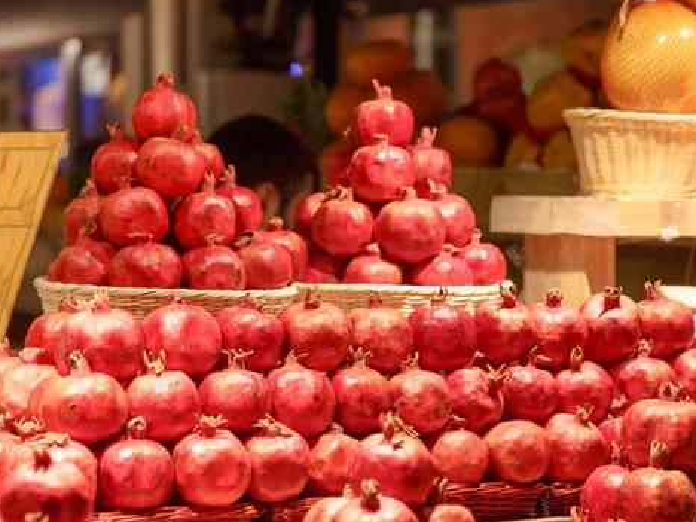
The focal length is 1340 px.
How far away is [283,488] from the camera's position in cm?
231

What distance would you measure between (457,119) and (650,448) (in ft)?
8.65

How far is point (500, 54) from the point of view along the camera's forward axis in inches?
235

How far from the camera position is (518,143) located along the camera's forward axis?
454 cm

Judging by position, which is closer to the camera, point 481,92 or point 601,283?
point 601,283

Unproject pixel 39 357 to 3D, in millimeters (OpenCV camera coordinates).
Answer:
(-574, 180, 2493)

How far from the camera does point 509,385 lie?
2576mm

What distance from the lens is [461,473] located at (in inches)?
97.4

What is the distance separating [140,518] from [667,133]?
1.84 m

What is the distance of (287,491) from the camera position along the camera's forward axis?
7.62 feet

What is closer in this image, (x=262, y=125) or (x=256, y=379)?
(x=256, y=379)

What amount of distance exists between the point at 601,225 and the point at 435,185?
51 cm

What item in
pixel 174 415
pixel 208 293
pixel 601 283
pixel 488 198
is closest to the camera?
pixel 174 415

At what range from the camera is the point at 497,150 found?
15.3 ft

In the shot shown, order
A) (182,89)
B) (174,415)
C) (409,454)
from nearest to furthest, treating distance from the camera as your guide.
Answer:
1. (409,454)
2. (174,415)
3. (182,89)

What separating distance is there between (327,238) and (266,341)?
2.22 feet

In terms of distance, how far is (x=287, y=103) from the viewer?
20.3 ft

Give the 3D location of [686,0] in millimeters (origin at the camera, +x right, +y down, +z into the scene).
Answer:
(912, -701, 3593)

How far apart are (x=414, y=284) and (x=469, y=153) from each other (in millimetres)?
1671

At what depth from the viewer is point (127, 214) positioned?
275cm

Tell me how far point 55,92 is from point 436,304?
407cm

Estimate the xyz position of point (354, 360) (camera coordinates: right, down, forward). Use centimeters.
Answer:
(1, 19, 254)

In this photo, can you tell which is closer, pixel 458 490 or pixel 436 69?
pixel 458 490
